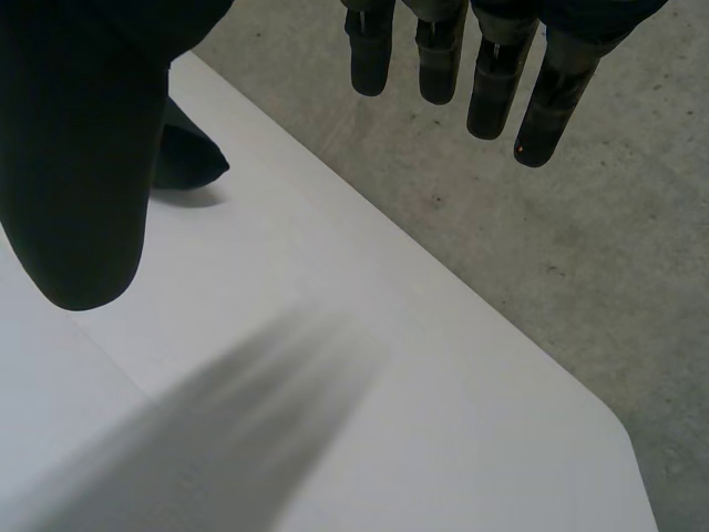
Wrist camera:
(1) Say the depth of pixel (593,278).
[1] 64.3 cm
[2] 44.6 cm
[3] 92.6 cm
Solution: 1
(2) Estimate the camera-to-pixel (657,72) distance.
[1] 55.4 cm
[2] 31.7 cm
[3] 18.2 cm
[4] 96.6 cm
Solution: 1
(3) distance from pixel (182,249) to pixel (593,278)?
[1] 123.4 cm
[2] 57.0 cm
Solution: 2
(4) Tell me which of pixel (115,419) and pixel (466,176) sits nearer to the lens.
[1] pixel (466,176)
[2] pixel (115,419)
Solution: 2
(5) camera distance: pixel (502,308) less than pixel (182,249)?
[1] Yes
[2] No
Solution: 2
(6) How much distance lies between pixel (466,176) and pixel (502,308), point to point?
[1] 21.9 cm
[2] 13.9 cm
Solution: 1
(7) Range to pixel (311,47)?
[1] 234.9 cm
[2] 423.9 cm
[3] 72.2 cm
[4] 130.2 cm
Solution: 3
